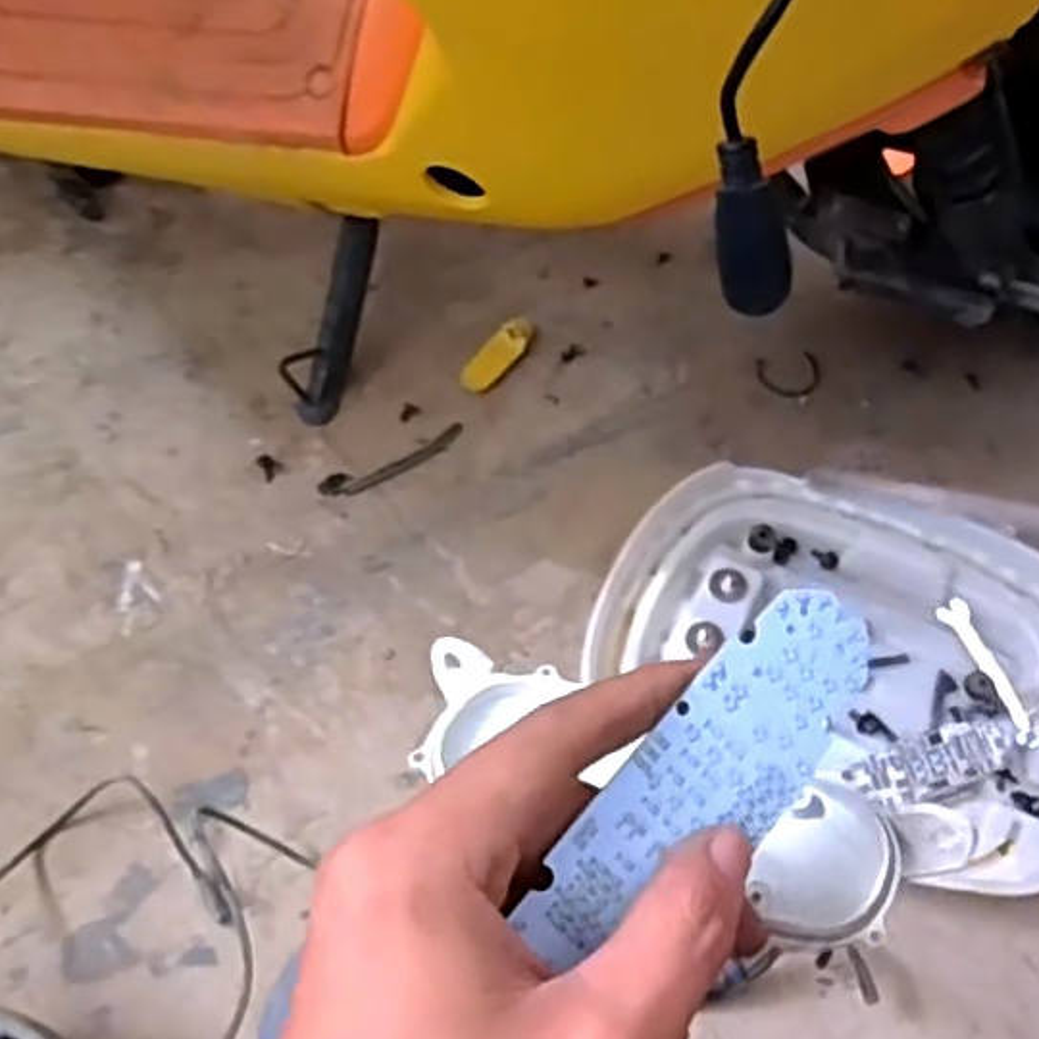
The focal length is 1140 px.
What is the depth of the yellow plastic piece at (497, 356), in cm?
90.6
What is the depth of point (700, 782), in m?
0.245
